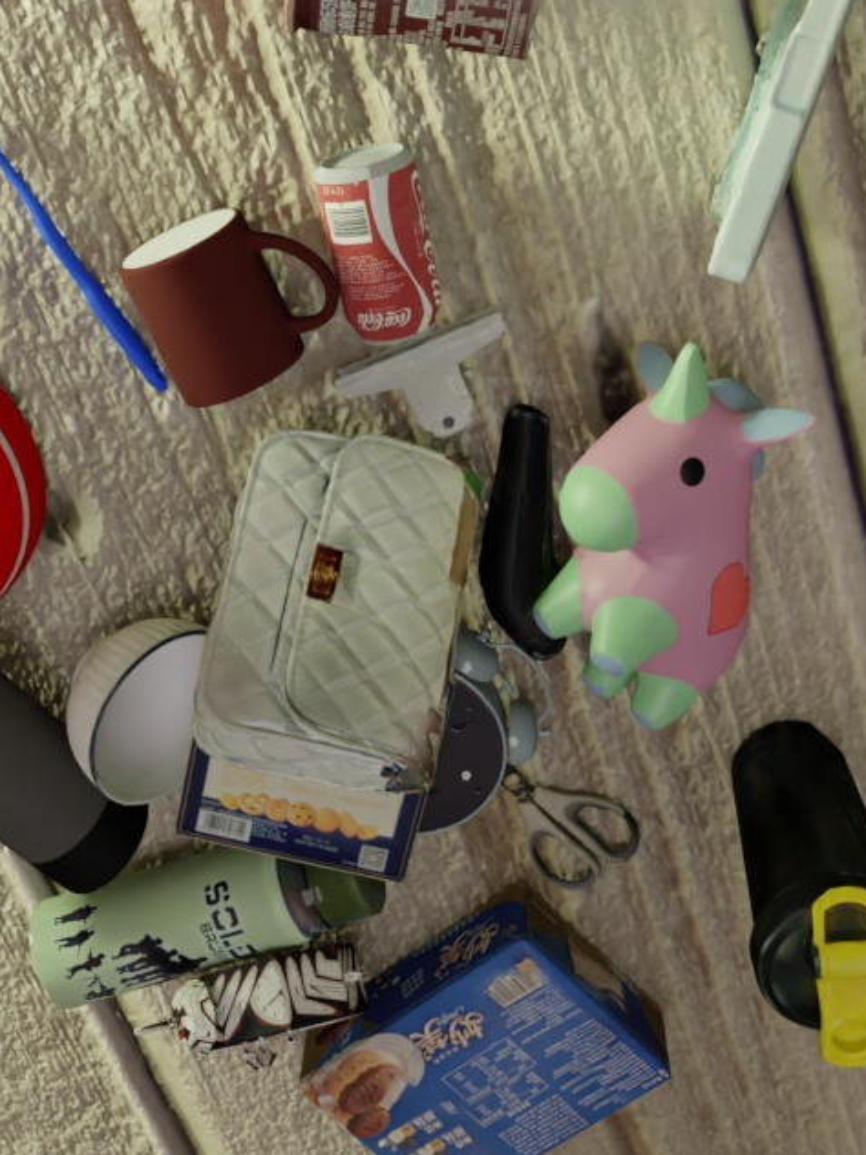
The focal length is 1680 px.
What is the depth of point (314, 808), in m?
0.975
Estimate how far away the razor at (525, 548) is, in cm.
97.2
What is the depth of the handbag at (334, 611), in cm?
92.1
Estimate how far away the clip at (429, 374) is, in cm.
93.5
